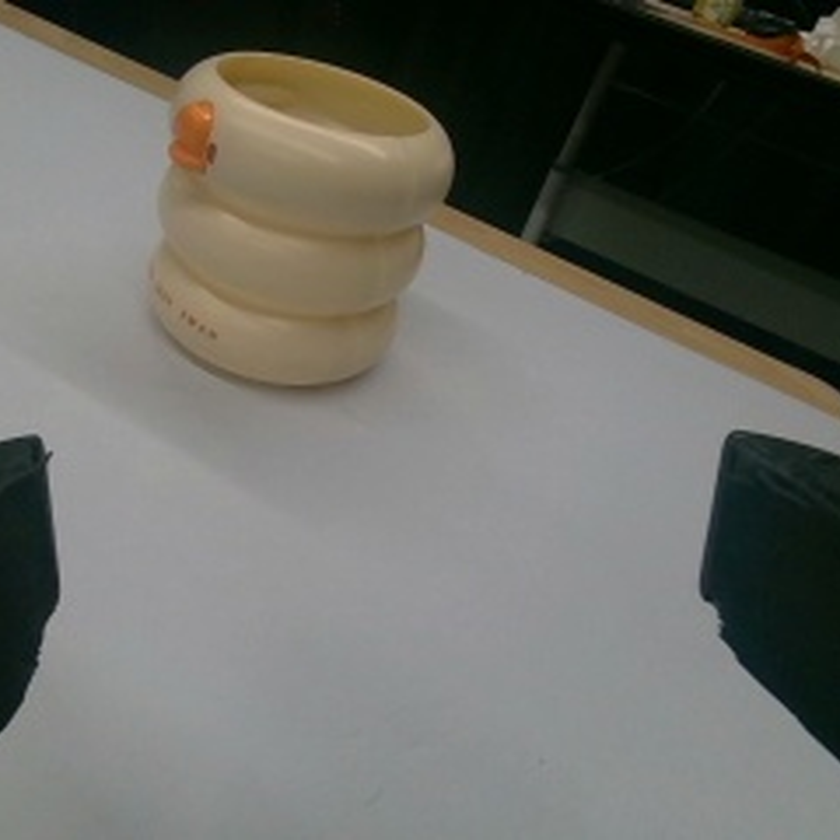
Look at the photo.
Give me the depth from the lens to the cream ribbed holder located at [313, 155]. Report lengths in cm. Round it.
The cream ribbed holder located at [313, 155] has a depth from the camera of 24 centimetres.
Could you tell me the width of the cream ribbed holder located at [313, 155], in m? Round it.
Width-wise, the cream ribbed holder located at [313, 155] comes in at 0.09 metres.
